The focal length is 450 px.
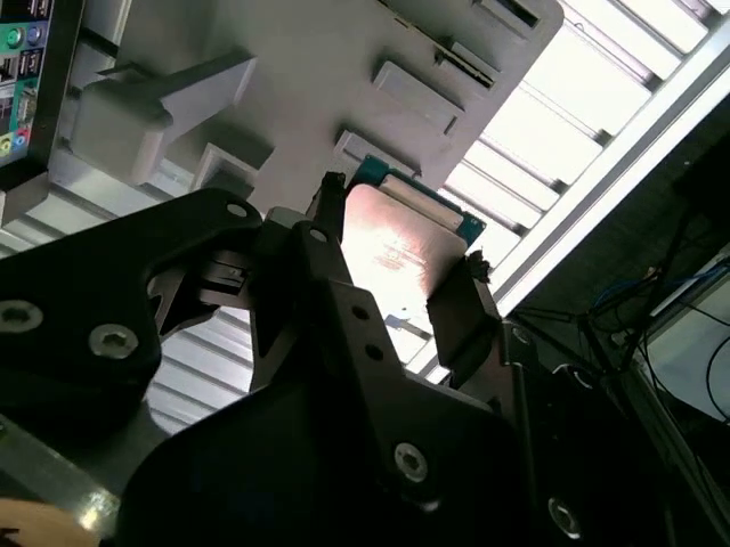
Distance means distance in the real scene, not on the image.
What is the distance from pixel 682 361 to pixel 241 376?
1.331 meters

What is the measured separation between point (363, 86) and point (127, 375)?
253mm

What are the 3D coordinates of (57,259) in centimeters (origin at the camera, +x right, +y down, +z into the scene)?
(-4.9, -0.2, 7.2)

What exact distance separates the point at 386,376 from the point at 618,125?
28.5cm

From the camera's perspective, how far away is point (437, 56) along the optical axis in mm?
264

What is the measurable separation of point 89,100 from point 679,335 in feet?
4.742

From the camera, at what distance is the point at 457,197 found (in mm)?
319

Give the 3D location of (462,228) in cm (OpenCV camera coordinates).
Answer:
(3.1, -1.3, 14.2)

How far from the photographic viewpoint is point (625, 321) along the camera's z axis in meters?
1.321

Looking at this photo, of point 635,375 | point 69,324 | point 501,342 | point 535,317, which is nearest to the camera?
point 69,324

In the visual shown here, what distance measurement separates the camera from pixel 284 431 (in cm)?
6.7

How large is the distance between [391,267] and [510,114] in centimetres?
18.6

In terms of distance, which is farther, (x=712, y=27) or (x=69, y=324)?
(x=712, y=27)

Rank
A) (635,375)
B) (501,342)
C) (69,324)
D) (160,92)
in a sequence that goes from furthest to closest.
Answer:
(635,375) → (160,92) → (501,342) → (69,324)

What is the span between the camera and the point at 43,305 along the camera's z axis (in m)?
0.064

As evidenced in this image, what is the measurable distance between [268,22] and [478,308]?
0.224 m

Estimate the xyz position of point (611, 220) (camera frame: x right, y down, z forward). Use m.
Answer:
(0.672, -0.137, 1.213)

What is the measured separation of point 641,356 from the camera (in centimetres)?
119.3

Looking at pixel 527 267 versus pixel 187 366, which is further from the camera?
pixel 187 366

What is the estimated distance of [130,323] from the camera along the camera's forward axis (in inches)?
2.69

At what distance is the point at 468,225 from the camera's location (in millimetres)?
142

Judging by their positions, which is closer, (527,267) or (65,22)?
(65,22)

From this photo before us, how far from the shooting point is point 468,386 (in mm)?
113
